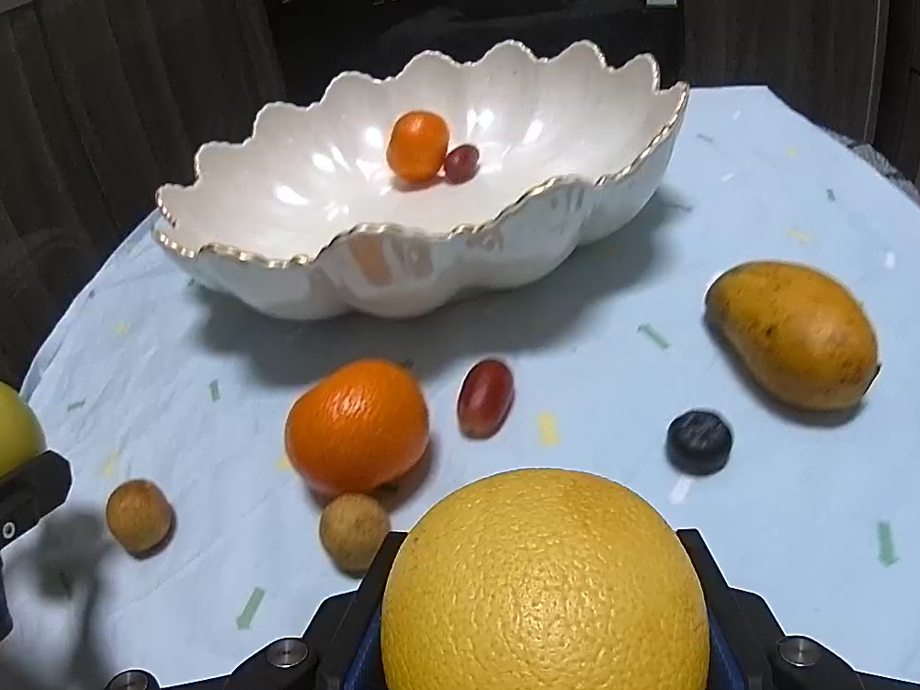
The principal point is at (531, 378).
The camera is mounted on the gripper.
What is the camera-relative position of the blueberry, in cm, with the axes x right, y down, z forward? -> (4.8, 1.4, 16.7)
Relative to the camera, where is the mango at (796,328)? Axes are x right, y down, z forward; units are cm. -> (8.1, -2.1, 16.7)
